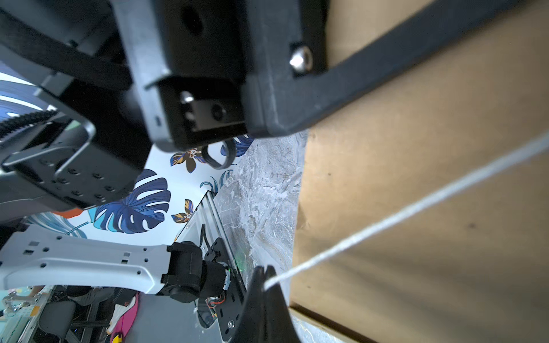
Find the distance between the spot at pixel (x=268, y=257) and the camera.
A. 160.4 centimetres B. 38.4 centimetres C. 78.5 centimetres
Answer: B
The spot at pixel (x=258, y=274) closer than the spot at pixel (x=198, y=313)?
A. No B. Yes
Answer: B
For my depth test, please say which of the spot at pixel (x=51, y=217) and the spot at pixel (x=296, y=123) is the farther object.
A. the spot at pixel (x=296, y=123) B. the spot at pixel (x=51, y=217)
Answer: B
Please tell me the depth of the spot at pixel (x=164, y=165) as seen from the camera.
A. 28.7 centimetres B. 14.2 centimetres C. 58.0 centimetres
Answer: C
